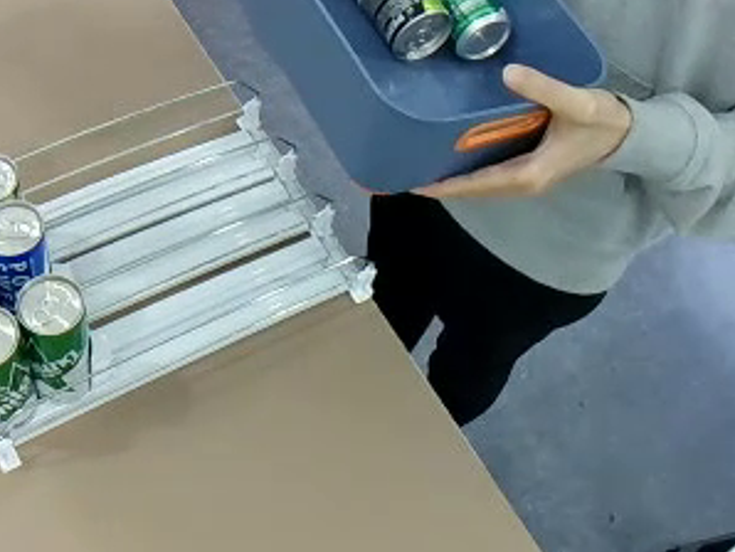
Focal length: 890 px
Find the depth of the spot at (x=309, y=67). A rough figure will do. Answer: About 64 centimetres.
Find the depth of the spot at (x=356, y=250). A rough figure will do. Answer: About 197 centimetres.
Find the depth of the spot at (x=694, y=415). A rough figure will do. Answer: About 195 centimetres.
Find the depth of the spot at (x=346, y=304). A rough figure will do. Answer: About 84 centimetres.
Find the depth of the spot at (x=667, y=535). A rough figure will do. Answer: About 177 centimetres.
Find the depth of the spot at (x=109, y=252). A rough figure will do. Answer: About 81 centimetres.
